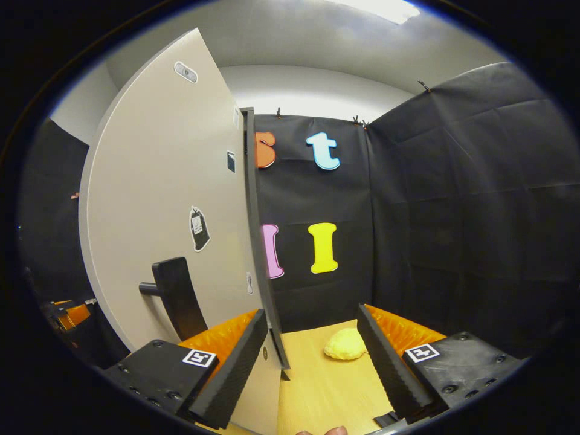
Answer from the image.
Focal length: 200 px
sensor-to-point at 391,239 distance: 95.6 cm
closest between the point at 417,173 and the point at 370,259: the point at 417,173
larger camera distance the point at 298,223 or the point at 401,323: the point at 298,223
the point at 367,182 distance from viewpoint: 112.6 cm
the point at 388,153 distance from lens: 92.9 cm
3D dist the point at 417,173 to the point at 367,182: 40.1 cm
